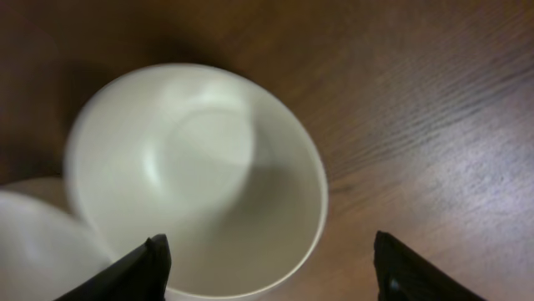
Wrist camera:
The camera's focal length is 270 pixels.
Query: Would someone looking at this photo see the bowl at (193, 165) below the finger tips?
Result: No.
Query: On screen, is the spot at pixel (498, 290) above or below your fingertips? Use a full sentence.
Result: The spot at pixel (498, 290) appears below the fingertips in the image.
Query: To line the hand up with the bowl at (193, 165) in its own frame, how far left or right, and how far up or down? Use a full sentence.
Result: To line the gripper up with the bowl at (193, 165) in its own frame, it should move 6.3 cm to the left and 4.1 cm down.
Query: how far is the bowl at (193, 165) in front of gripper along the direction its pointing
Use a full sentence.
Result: Only counting the approach direction, the bowl at (193, 165) is forward of the fingertip plane by 13.8 cm.
